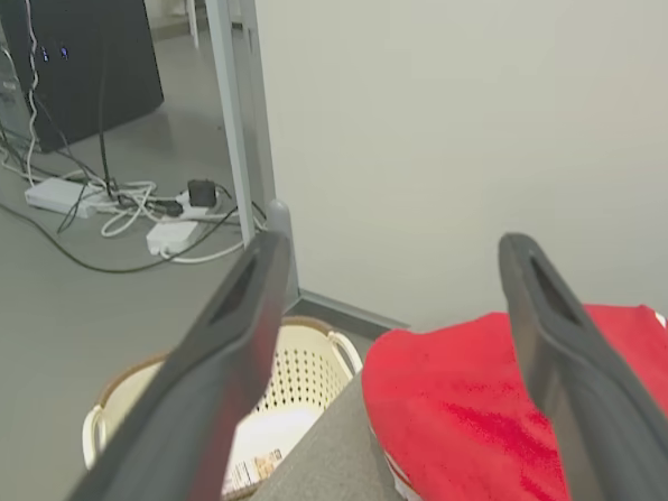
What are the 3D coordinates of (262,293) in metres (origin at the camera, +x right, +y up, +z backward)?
(-0.011, -0.007, -0.091)

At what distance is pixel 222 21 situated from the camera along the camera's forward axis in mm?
931

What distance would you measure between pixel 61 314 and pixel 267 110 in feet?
2.017

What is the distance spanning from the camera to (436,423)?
266mm

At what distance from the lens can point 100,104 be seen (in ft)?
6.229

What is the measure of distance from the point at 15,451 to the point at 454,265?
710 mm

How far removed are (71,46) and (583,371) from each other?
202.6 cm

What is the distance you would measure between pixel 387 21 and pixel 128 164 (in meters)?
1.282

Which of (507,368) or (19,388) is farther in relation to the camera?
(19,388)

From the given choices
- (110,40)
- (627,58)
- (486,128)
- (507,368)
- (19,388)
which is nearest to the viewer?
(507,368)

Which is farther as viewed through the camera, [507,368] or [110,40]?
[110,40]

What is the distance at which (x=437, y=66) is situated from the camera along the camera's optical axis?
2.170ft

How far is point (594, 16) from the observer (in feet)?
1.729

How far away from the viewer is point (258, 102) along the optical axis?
879mm

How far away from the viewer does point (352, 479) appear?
33.6 centimetres

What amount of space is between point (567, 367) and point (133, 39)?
85.18 inches

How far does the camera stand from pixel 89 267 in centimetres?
128.0

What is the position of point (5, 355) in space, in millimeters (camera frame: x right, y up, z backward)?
(-586, -187, -1073)

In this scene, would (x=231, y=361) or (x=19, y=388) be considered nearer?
(x=231, y=361)

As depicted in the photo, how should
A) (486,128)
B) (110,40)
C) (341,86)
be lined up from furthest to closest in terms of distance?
(110,40) > (341,86) > (486,128)

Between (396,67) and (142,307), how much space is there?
0.727 metres

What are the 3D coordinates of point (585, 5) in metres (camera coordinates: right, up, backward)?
(0.262, 0.258, -0.527)

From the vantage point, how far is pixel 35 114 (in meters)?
1.795
